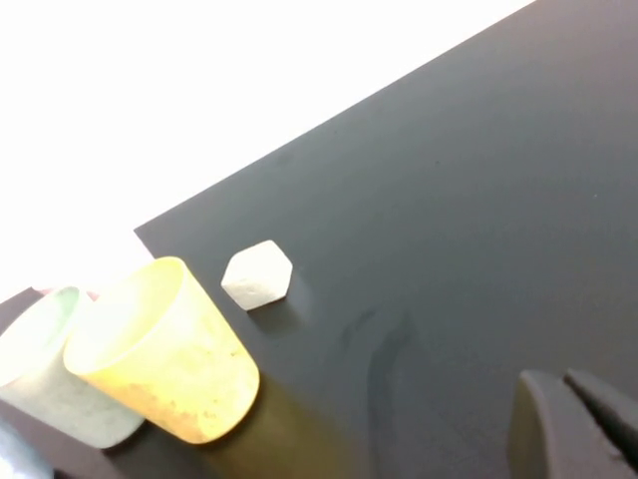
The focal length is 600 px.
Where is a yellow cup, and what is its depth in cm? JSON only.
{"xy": [156, 344], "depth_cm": 24.0}
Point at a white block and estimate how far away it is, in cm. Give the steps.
Pixel: (257, 273)
Edge pixels: (224, 289), (290, 262)
Size in the image = √((290 - 224)² + (289 - 262)²) = 71 px
Actual size ≈ 4.1 cm
Distance = focal length × actual size / size in the image = 600 × 4.1 / 71 = 34.6 cm
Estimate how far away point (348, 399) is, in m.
0.259
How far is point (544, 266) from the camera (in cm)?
25.3
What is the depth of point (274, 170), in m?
0.458
